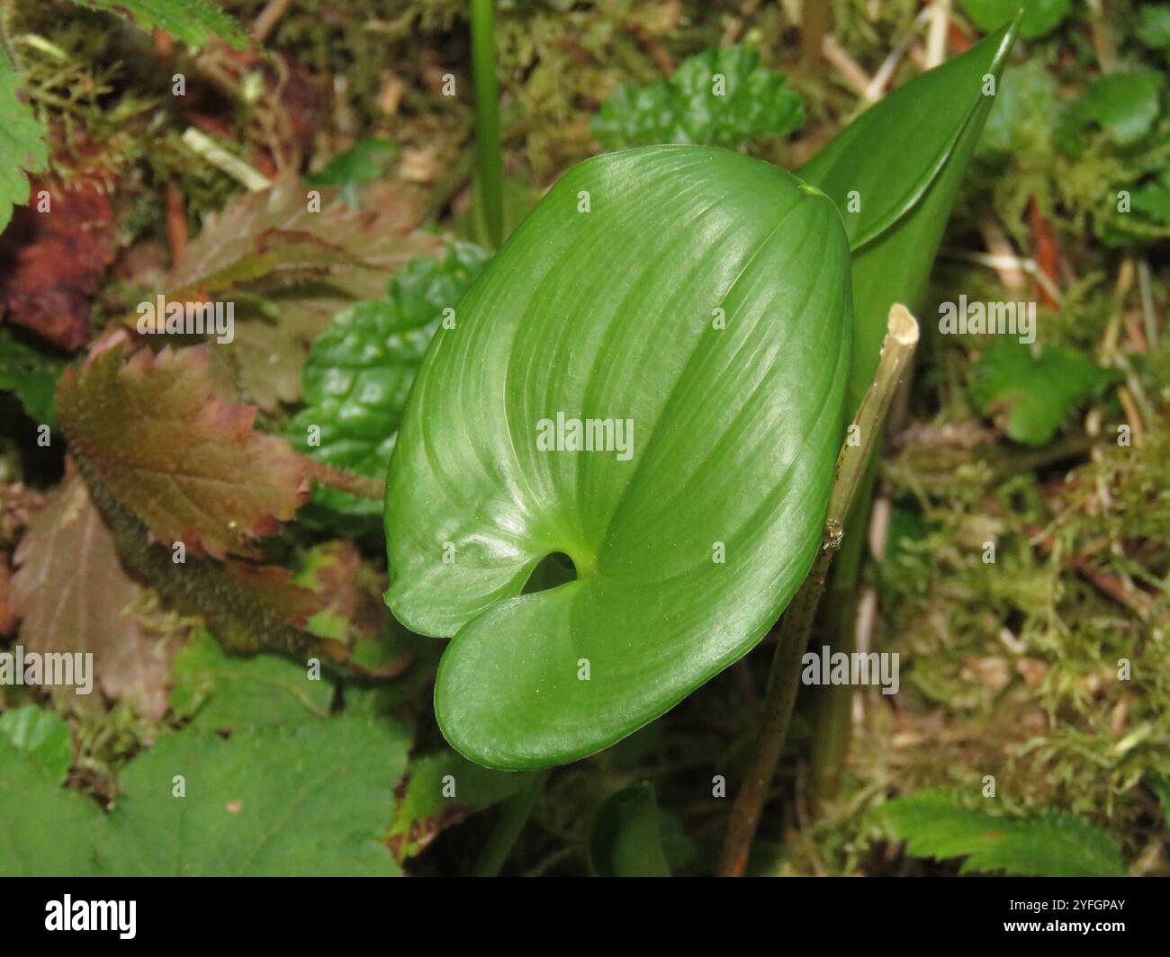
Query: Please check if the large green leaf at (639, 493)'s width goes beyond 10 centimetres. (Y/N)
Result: N.
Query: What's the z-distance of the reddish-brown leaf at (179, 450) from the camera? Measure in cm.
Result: 28
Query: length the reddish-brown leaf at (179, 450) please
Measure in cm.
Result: 4
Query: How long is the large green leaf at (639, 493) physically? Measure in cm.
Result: 8
